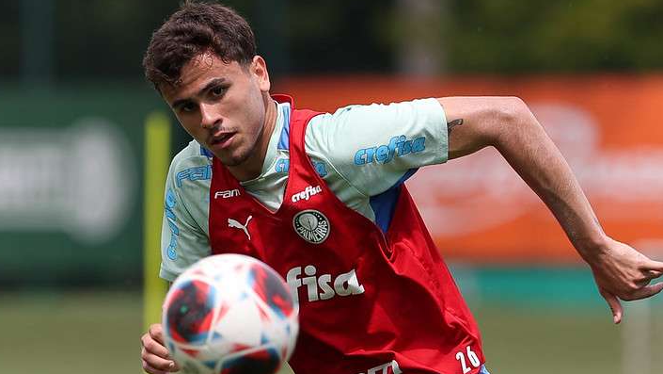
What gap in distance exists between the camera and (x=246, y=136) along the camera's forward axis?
9.60 m

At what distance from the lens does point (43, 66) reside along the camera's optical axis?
128 feet

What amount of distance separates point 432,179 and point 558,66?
33.1 ft

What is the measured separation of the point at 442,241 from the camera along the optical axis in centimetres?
3600

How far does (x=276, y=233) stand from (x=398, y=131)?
2.01 ft

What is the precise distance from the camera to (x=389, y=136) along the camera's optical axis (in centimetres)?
945

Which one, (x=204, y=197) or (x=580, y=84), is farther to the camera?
(x=580, y=84)

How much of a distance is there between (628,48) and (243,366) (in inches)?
1491

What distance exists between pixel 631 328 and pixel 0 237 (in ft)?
31.0

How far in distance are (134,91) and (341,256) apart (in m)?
28.5

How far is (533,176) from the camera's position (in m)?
9.60

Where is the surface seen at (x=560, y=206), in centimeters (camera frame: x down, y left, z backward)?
(6, -72, -965)

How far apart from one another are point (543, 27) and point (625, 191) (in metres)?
11.7

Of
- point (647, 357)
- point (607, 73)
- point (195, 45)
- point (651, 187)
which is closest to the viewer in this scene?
point (195, 45)

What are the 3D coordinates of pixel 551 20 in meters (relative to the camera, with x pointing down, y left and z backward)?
(-2.52, -3.34, -46.56)

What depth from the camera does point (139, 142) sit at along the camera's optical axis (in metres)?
37.5

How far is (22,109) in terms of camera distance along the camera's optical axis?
37442 millimetres

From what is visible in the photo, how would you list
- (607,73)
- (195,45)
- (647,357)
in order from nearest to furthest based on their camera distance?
(195,45) < (647,357) < (607,73)

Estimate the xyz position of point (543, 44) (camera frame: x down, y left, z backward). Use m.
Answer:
(-2.14, -3.18, -46.19)

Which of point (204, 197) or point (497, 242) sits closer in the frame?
point (204, 197)

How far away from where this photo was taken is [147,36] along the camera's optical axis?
1593 inches

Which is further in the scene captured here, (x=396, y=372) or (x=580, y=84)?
(x=580, y=84)

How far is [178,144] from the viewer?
124 ft
